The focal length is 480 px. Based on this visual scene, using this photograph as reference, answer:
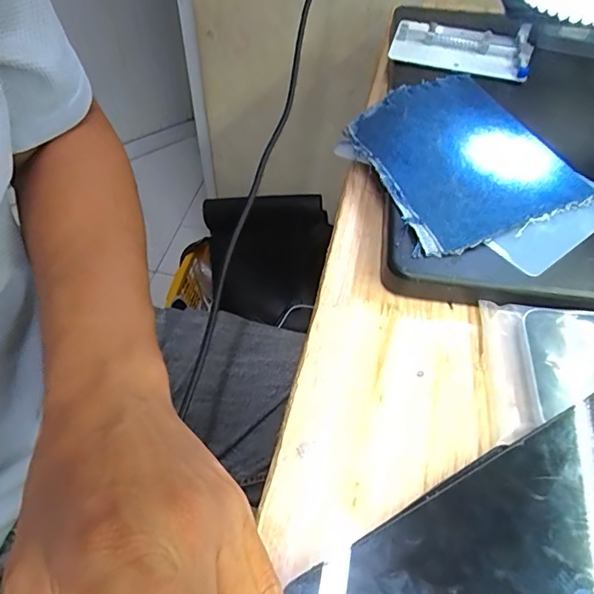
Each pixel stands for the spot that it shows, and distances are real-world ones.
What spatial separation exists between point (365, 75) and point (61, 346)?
608 millimetres

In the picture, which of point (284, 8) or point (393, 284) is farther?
point (284, 8)

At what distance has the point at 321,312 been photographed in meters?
0.296

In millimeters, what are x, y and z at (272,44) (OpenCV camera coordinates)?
(-34, -348, 668)

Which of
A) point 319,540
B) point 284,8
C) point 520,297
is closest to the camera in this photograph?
point 319,540

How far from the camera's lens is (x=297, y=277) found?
92.2 centimetres

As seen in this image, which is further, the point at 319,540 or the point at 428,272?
the point at 428,272

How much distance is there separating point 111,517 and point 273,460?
0.337ft

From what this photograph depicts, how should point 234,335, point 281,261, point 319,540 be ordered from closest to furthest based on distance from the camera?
point 319,540 < point 234,335 < point 281,261

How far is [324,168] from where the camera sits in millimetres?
862

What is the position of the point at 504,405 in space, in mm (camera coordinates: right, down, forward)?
(107, 56, 250)

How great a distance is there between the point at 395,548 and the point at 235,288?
28.80 inches

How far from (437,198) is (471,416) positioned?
141mm

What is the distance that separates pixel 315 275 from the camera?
0.917 meters

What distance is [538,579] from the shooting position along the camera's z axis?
0.629 feet

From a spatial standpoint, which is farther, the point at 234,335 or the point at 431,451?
the point at 234,335

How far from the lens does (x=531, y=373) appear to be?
25.3cm

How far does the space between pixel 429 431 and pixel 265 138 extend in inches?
23.44

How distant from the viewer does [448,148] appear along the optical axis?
0.352m

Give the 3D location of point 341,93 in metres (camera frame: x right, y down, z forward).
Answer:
(0.068, -0.308, 0.734)

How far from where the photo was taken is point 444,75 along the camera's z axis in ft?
1.340

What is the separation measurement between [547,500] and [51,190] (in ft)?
0.991

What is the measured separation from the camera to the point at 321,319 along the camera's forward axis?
0.292 meters
